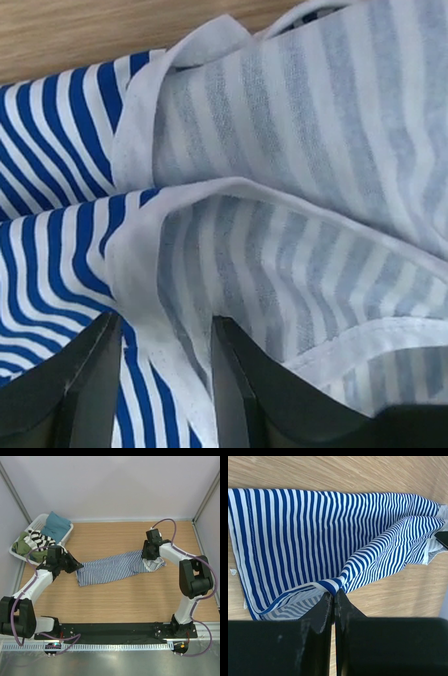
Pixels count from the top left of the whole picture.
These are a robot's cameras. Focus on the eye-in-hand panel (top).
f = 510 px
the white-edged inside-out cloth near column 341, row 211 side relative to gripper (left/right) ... right
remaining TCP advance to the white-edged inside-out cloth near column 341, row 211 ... 1.8 cm
